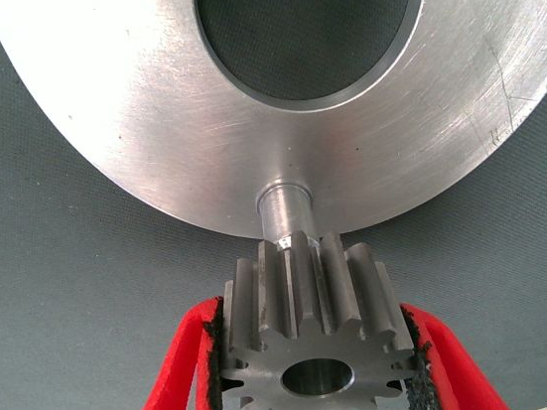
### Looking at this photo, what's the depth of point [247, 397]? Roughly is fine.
8 cm

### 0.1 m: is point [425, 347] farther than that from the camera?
nope

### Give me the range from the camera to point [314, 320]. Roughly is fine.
7 cm

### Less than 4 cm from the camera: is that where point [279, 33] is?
nope

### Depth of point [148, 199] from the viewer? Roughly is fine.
11 cm

